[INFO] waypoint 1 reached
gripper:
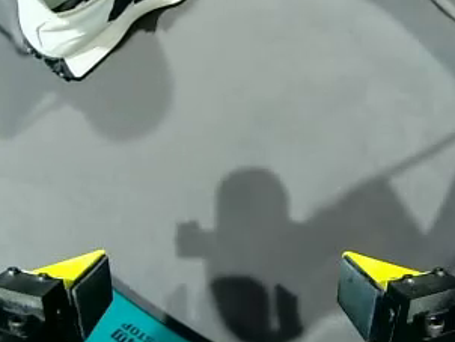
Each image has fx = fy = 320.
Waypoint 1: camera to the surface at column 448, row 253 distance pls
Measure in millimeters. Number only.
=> 299
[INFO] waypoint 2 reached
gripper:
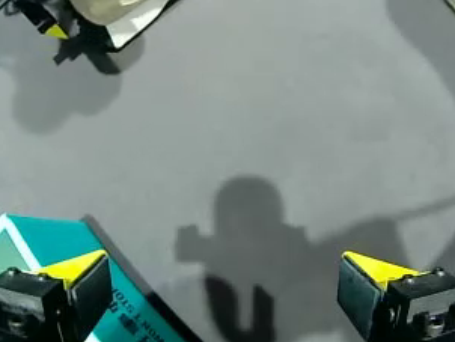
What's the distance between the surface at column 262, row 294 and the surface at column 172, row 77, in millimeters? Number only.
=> 257
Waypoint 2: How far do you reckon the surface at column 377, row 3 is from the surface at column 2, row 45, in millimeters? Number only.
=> 556
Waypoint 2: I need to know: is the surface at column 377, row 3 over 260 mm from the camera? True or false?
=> True
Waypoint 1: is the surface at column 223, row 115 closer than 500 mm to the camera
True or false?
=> True
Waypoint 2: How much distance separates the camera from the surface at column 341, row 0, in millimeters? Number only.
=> 373
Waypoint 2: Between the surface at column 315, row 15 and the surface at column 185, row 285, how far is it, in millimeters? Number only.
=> 359
